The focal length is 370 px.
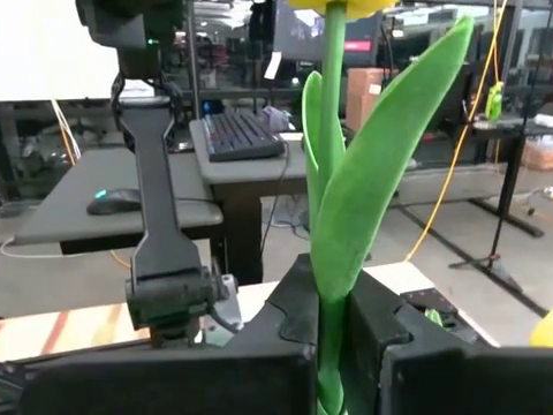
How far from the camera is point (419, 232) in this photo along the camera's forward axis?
2.637 meters

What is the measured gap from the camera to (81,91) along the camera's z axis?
2647 mm

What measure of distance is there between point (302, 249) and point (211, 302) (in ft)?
6.719

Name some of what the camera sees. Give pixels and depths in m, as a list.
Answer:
- long leaf (383, 173): 0.077 m

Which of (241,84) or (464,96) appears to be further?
(241,84)

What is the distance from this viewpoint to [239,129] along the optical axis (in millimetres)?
950

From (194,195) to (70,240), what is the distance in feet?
0.786

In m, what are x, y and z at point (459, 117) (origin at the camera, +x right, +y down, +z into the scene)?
(1.025, -0.508, 2.037)

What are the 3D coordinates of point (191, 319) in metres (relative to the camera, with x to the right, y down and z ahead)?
(-0.092, 0.122, 0.413)

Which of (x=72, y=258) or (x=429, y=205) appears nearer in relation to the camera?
(x=72, y=258)

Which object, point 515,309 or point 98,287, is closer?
point 515,309

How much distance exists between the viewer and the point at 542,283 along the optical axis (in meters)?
2.034

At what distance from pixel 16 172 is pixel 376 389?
11.943ft

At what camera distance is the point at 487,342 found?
0.464 m

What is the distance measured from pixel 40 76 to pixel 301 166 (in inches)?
99.53

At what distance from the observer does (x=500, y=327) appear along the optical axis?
1709 mm

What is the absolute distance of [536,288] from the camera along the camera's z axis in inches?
78.32

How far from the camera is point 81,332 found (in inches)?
20.21
